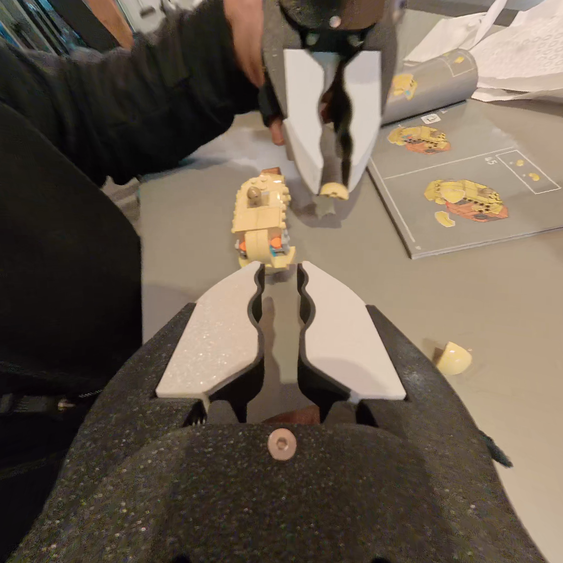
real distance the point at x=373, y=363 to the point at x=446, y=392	19 millimetres.
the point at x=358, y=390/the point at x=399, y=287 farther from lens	The point at x=399, y=287.
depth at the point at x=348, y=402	62 millimetres.
